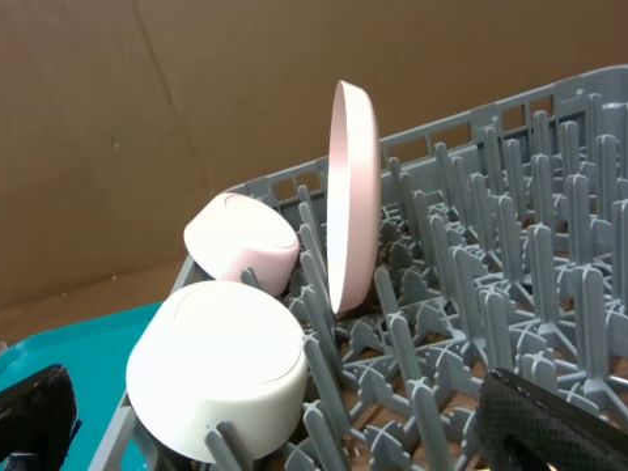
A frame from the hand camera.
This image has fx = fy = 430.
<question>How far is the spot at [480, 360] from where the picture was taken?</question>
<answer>From the lens, the spot at [480, 360] is about 31.3 cm away.</answer>
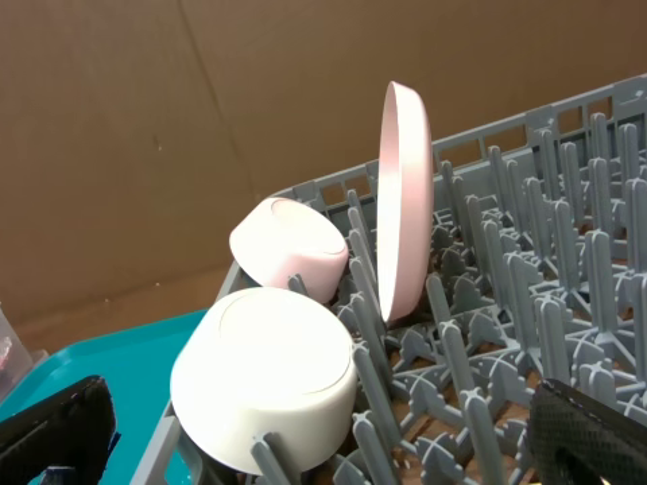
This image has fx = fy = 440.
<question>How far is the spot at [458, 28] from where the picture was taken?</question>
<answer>From the lens, the spot at [458, 28] is about 51.4 cm away.</answer>
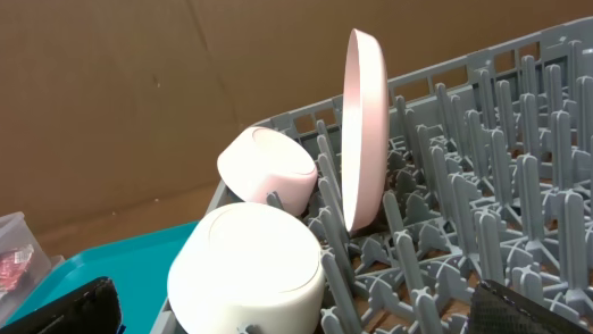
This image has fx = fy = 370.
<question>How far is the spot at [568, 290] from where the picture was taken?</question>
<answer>From the lens, the spot at [568, 290] is about 25.7 cm away.</answer>
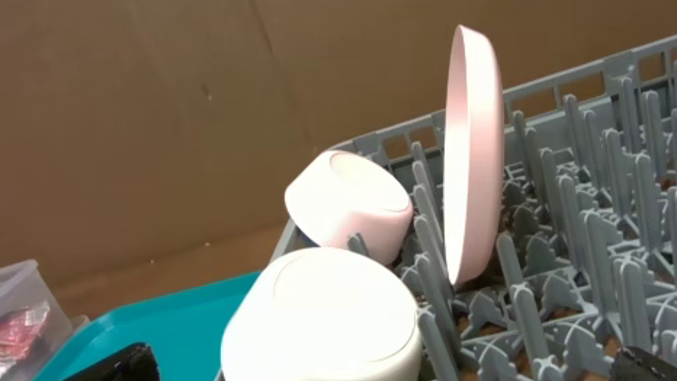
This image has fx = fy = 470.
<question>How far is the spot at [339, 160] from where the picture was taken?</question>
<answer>From the lens, the spot at [339, 160] is about 42.5 cm away.</answer>
